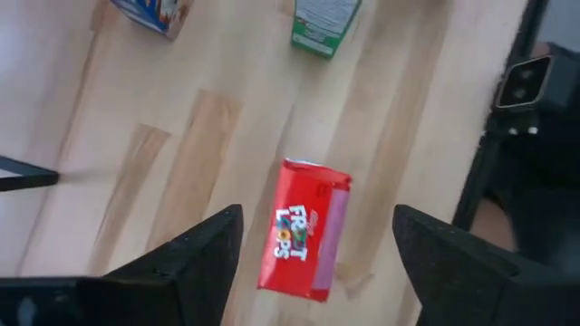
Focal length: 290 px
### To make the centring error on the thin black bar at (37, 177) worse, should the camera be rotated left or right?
right

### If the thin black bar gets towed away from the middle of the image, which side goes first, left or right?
left

